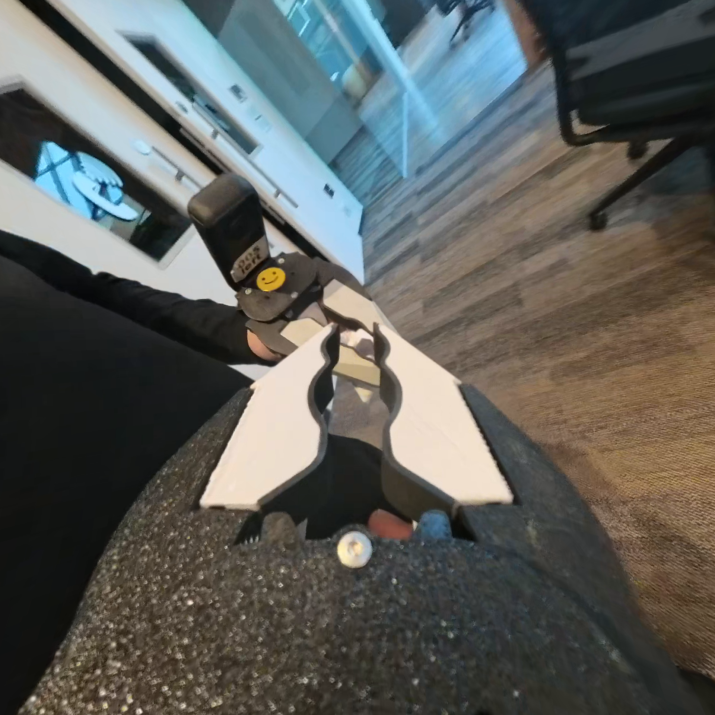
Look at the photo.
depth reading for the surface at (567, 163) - 1.5 meters
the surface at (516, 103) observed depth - 2.2 meters
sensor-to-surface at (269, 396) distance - 0.1 meters
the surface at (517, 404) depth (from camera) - 1.1 meters
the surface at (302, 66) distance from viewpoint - 2.6 meters
